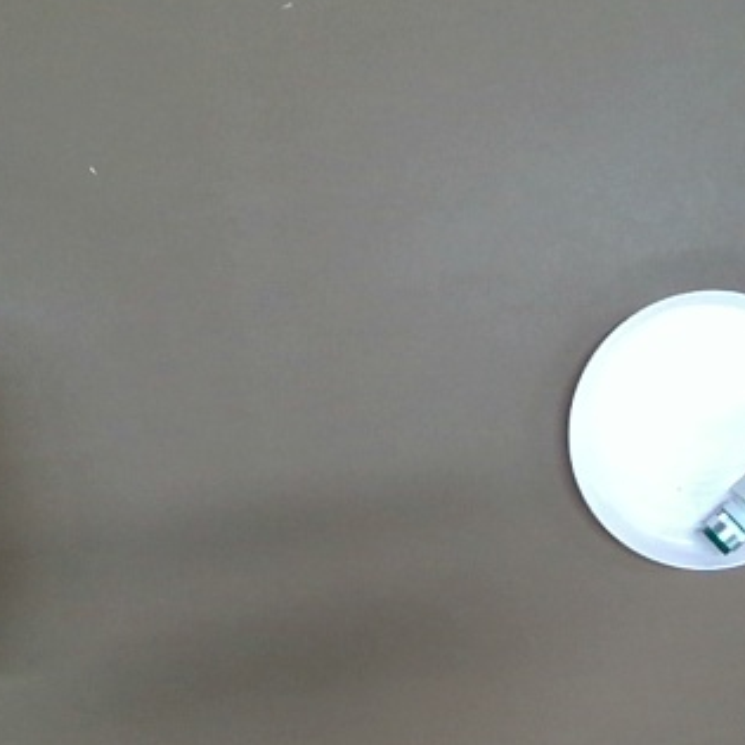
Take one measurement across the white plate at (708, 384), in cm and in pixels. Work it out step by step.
Physical size ≈ 18.3 cm
Opposite edges: (709, 292), (709, 568)
Apparent size = 568 - 292 = 276 px
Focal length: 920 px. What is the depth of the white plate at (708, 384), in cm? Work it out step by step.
Distance = focal length × physical size / apparent size = 920 × 18.3 / 276 = 61.0 cm
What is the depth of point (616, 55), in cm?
58.5
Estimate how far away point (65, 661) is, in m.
0.65
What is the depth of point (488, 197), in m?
0.60
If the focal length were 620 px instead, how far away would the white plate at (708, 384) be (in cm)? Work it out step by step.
Distance = focal length × physical size / apparent size = 620 × 18.3 / 276 = 41.1 cm
